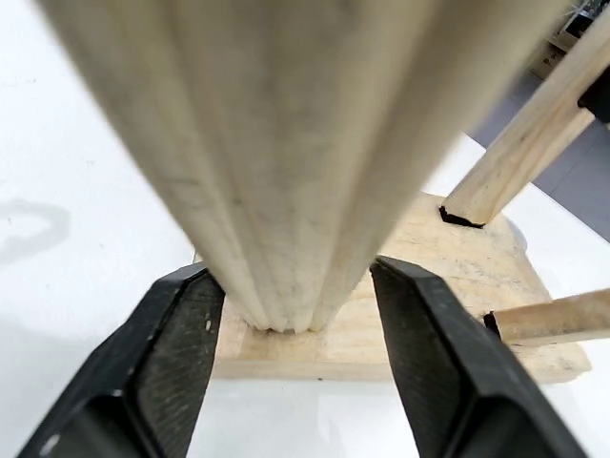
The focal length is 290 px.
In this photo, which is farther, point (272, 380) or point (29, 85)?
point (29, 85)

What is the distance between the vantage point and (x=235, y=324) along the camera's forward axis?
0.12m

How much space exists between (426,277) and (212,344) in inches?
2.37

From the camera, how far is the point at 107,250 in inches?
6.55

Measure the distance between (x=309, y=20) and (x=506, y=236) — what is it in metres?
0.25

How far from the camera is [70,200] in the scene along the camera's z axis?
0.18 meters

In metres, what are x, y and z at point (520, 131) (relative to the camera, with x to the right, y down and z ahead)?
(0.142, -0.076, 0.188)

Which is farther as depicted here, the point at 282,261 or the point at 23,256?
the point at 23,256

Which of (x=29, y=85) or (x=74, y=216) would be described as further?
(x=29, y=85)

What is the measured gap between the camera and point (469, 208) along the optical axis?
21.2cm

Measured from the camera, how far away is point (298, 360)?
0.12 m

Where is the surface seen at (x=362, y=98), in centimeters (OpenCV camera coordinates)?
(0.8, -2.0, 3.9)

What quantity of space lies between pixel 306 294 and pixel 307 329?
4.2 centimetres

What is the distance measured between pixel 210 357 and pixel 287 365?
47mm

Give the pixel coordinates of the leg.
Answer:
(285, 143)

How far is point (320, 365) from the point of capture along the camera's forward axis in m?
0.12

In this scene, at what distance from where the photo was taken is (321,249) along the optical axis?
0.202 feet

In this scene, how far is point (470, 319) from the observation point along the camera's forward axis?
61 millimetres
